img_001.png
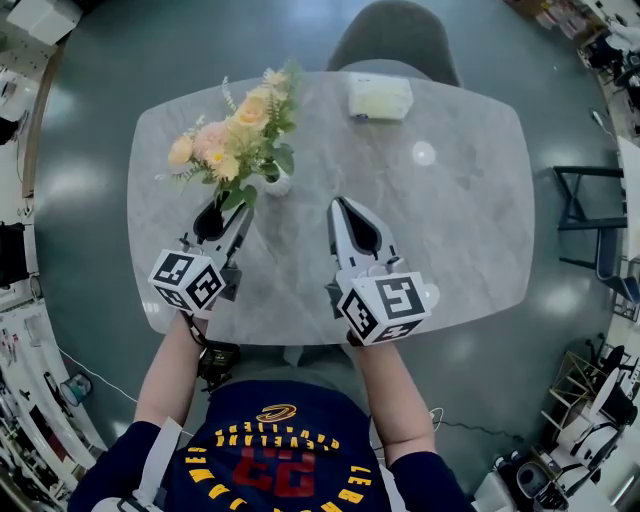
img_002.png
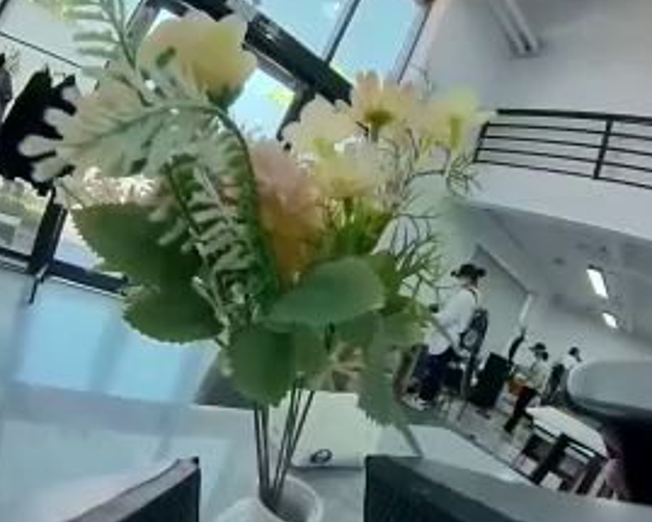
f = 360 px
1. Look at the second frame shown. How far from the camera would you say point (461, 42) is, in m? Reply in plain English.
It's about 4.33 m away.
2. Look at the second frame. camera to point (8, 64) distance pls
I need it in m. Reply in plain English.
Estimated at 1.78 m.
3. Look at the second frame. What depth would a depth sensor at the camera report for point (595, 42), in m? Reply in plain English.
Around 3.90 m.
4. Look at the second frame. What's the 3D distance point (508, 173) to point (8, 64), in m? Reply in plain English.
The distance is about 4.94 m.
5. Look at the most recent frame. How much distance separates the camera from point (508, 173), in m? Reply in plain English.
It's about 4.29 m away.
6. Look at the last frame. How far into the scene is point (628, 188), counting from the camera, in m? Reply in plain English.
The depth is 3.21 m.
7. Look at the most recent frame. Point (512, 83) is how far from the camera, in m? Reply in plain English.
4.72 m.
